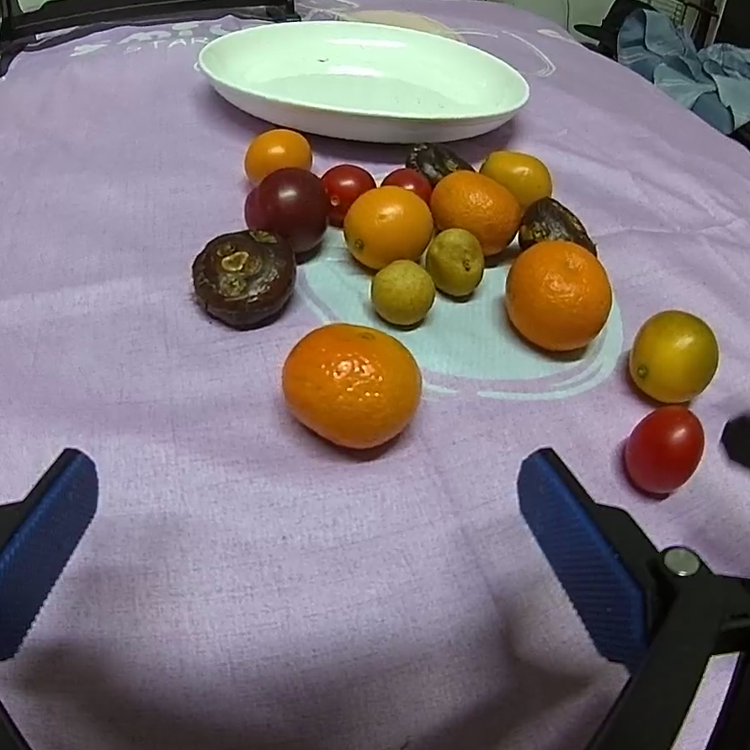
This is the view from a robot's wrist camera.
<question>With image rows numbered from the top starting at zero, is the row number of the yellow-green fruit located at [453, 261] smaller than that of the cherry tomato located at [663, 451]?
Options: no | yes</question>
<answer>yes</answer>
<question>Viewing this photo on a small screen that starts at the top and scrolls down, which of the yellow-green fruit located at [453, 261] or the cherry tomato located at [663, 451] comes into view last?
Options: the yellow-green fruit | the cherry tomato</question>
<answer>the cherry tomato</answer>
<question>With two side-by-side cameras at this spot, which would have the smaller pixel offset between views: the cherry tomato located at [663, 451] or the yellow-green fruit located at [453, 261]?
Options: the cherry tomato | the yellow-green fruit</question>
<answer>the yellow-green fruit</answer>
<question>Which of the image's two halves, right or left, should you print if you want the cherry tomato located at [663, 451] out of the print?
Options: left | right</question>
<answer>left</answer>
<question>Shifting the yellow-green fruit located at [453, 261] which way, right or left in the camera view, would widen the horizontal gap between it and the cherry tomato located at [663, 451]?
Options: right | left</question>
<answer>left</answer>
